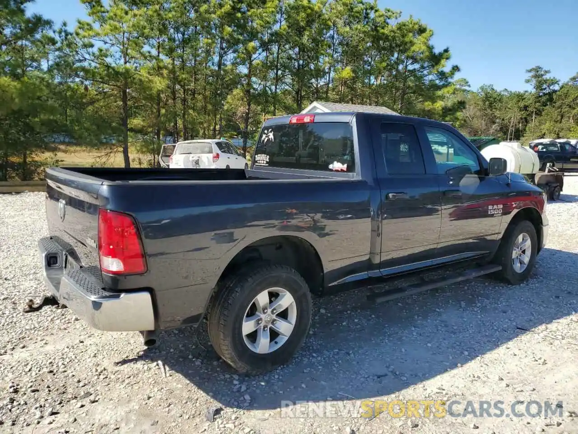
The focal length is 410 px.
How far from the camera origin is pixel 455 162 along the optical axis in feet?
14.0

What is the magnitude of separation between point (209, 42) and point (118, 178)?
17485 millimetres

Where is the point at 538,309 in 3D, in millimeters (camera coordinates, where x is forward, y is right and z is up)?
(4348, 2660, -987)

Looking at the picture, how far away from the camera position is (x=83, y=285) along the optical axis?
8.41ft

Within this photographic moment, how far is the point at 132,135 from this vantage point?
16844 mm

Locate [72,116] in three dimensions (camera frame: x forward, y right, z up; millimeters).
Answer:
(13219, -7005, 3236)

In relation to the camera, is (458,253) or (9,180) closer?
(458,253)

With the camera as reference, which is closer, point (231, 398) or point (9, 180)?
point (231, 398)

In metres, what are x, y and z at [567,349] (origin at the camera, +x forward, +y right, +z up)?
(3.52, 2.40, -1.14)

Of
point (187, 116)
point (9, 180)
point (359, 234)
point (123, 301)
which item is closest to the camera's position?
point (123, 301)

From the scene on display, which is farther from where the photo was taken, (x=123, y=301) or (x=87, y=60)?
(x=87, y=60)

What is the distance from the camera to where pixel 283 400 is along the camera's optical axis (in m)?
2.76

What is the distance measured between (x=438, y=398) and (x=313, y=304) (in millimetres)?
1762

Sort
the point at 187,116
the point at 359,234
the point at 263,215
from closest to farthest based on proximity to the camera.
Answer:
1. the point at 263,215
2. the point at 359,234
3. the point at 187,116

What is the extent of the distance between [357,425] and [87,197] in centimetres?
218

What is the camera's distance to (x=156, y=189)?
2.41m

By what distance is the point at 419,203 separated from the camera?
12.2ft

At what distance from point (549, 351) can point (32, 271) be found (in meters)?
5.65

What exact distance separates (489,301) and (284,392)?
283cm

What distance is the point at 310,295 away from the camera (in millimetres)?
3176

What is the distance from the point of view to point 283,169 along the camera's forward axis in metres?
4.23

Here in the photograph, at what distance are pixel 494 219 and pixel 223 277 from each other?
324 centimetres

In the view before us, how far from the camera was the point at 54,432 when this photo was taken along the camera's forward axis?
2.38m
